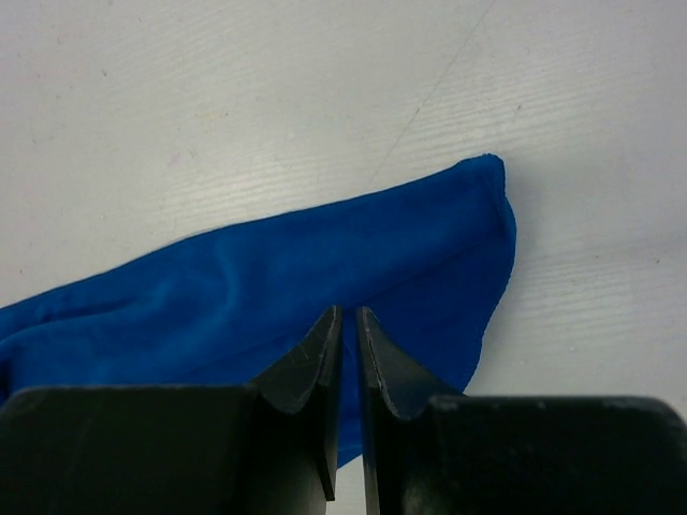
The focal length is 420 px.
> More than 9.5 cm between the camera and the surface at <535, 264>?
Yep.
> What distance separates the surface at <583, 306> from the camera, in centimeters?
21.1 cm.
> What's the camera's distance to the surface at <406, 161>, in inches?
8.7 in.
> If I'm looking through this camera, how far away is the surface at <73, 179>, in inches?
11.5 in.
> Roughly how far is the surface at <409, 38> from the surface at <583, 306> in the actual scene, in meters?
0.160 m.
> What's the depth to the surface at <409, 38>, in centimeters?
20.8 cm.
